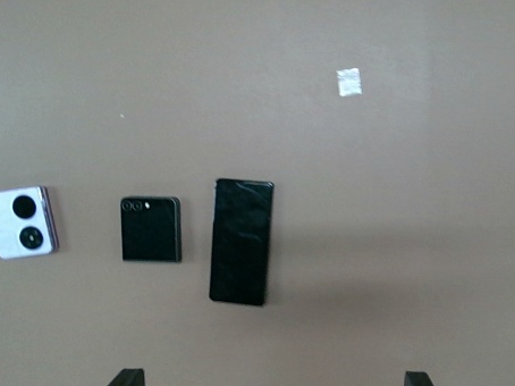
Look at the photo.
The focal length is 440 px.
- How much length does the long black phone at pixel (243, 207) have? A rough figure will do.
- My estimate is 0.15 meters.
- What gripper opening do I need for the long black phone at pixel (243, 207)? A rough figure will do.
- 0.07 meters, roughly.
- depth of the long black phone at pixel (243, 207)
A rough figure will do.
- 0.54 meters, roughly.
